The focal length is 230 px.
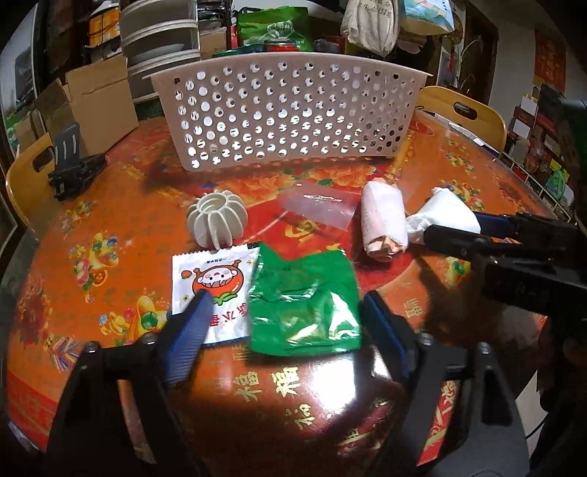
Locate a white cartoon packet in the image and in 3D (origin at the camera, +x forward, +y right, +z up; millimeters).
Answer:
(213, 283), at (129, -45, -31)

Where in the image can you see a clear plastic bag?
[319, 206]

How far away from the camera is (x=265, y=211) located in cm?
19.1

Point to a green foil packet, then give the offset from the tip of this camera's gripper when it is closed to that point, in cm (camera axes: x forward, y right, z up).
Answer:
(301,305), offset (-2.3, 0.7, -0.1)

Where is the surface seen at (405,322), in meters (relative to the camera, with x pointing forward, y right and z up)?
(0.079, 0.049, -0.038)

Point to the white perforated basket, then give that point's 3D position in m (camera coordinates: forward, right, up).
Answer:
(286, 117), at (0.192, -0.001, 0.106)

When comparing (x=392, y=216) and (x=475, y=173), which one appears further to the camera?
(x=475, y=173)

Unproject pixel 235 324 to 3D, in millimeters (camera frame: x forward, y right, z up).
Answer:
(112, -28, -49)

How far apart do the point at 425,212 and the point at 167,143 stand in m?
0.379

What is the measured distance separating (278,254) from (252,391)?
9.4 cm

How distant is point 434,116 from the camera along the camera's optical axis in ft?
2.072

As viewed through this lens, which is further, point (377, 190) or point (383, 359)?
point (377, 190)

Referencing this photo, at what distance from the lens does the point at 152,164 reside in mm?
267

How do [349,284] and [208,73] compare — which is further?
[208,73]

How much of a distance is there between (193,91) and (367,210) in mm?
175

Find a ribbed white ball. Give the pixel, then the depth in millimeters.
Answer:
(217, 220), 140 millimeters

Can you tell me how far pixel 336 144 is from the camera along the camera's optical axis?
229 millimetres

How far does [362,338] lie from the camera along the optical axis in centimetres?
11.3

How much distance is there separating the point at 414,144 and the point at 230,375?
0.390 meters

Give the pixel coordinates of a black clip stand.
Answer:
(73, 169)

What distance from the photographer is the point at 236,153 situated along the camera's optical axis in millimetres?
215

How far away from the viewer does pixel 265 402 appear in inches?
3.54

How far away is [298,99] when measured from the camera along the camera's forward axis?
17.8 centimetres
